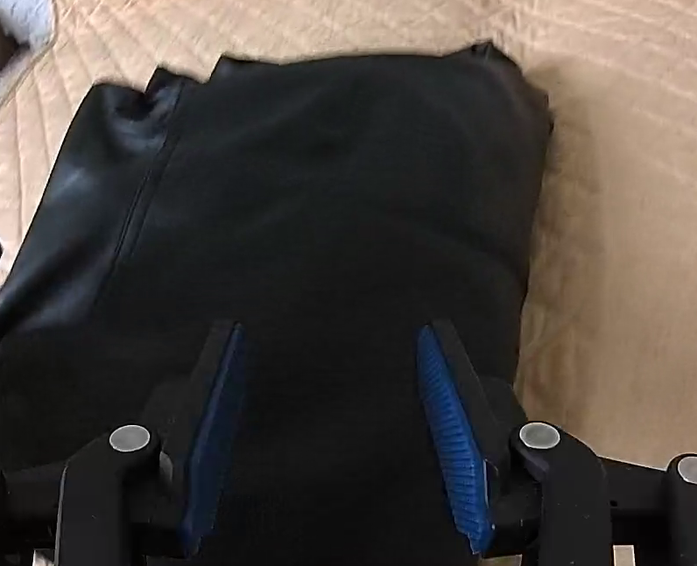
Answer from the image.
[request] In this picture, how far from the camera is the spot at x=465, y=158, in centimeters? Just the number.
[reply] 18.6
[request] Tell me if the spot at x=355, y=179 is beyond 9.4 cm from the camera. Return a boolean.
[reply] true
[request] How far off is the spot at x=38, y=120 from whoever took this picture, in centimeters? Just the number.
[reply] 39.9
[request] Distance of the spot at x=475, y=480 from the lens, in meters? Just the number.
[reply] 0.075
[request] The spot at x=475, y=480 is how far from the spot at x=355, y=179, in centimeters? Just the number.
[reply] 11.8
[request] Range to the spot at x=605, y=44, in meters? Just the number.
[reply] 0.275
